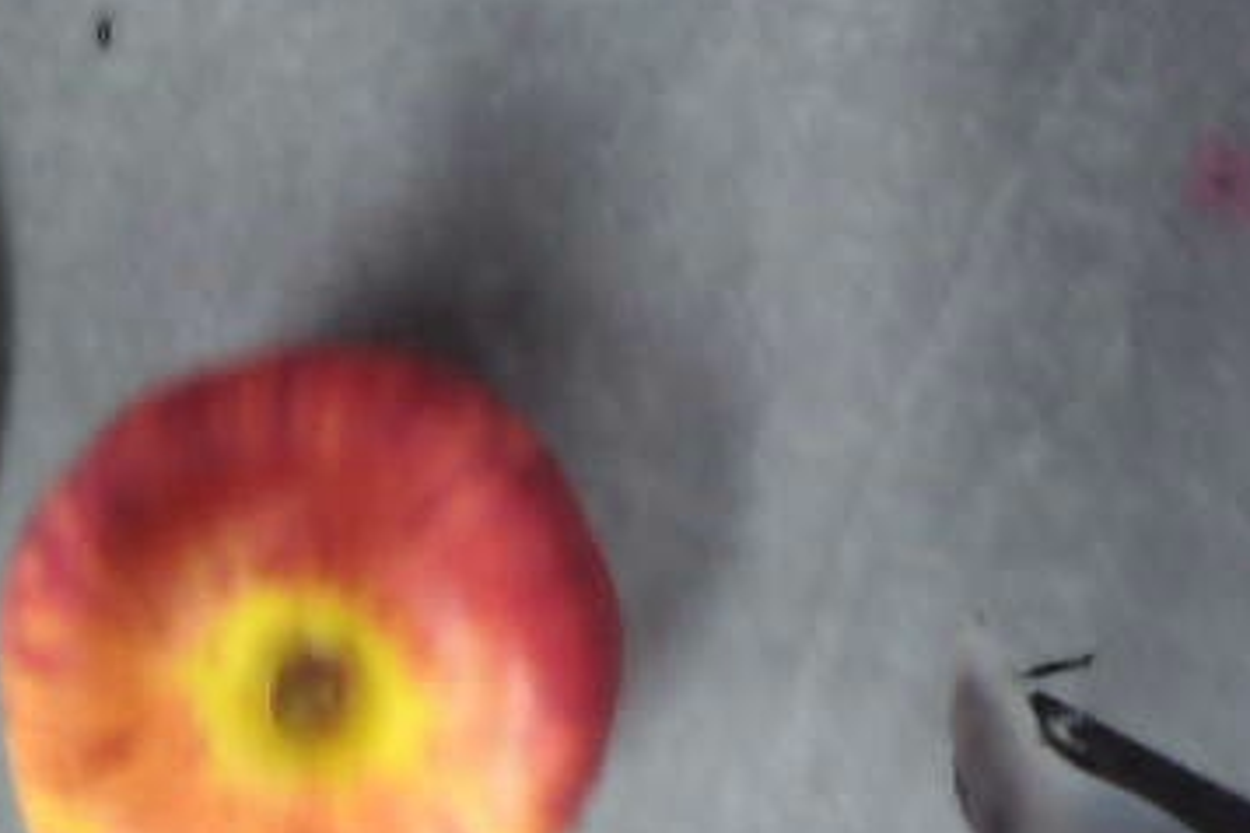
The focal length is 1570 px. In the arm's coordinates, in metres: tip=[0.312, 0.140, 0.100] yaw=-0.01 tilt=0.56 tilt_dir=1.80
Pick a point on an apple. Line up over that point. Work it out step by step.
Apple: pixel (313, 614)
Going straight down, the gripper lands at: (461, 698)
Offset right in the picture ≈ -0.015 m
Offset up in the picture ≈ 0.009 m
Picture right, in the arm's axes = (cos(yaw), sin(yaw)) = (cos(-0.01), sin(-0.01)) = (1.000, -0.010)
Picture up, in the arm's axes = (-sin(yaw), cos(yaw)) = (0.010, 1.000)
Move = offset right · picture right + offset up · picture up = -0.015 · (1.000, -0.010) + 0.009 · (0.010, 1.000) = (-0.015, 0.009) m
Goal = tip + move = (0.312, 0.140) + (-0.015, 0.009) = (0.297, 0.149) m
Length of the move = √((-0.015)² + 0.009²) = 0.017 m
Lined up already (within 0.02 m)? 0.017 < 0.02, so yes
